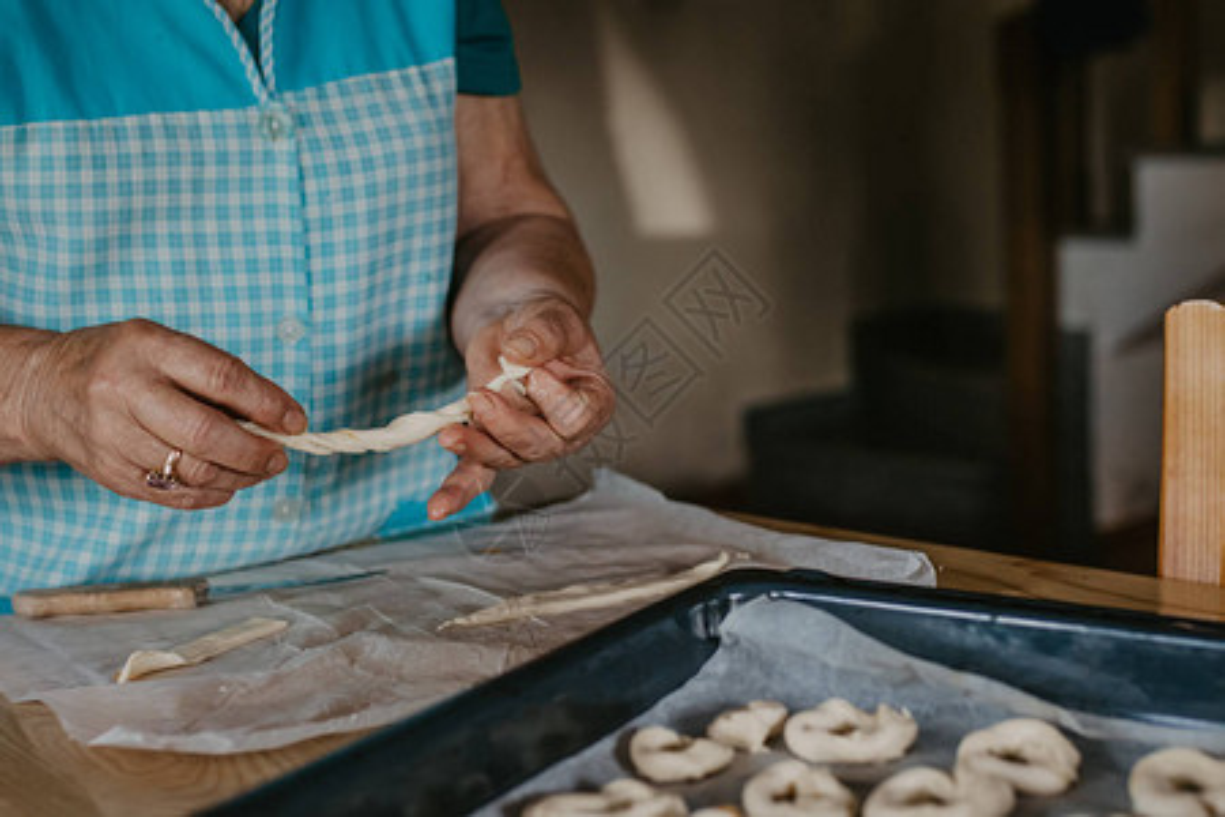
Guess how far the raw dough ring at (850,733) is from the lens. 962 mm
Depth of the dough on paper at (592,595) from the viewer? 1167 mm
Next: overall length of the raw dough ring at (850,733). 62 mm
